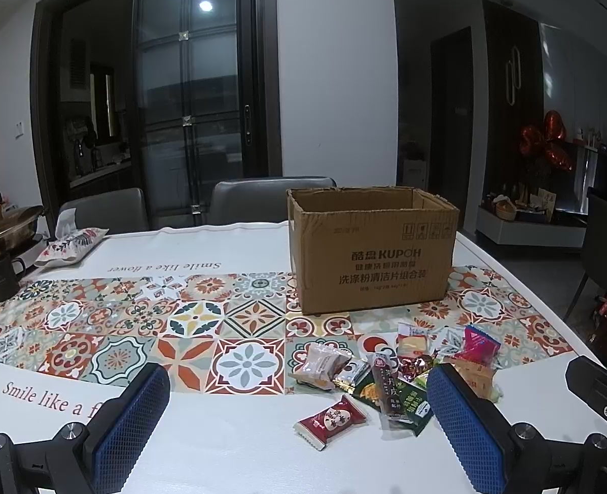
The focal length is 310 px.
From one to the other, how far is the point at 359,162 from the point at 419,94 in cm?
266.7

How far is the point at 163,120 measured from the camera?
1517 millimetres

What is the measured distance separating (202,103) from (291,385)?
159.5 cm

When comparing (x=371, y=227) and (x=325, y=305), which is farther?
(x=325, y=305)

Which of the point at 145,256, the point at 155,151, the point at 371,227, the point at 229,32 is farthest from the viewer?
the point at 155,151

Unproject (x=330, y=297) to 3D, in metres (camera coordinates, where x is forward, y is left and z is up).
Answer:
(0.432, -0.038, -0.070)

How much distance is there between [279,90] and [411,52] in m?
2.83

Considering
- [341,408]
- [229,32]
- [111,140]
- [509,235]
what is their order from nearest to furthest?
[341,408] < [229,32] < [509,235] < [111,140]

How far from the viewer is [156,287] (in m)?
0.53

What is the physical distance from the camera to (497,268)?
0.57m

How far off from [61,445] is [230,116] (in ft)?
5.57

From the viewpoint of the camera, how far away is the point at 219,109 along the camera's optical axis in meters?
1.52

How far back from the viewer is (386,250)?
0.41 metres

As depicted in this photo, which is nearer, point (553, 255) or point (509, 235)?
point (509, 235)

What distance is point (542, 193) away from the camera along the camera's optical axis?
2.16 metres

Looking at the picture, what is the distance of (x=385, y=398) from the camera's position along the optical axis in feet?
0.86

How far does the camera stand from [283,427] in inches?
10.48

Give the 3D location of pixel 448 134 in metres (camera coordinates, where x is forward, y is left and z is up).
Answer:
(3.022, -1.581, 1.269)

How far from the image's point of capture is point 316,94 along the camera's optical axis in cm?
141.2

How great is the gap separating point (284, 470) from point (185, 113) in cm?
171.1

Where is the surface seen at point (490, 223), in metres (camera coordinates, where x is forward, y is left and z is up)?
(2.261, -1.548, 0.230)

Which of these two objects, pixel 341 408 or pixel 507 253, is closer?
pixel 341 408

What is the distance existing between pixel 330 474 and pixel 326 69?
157.5cm
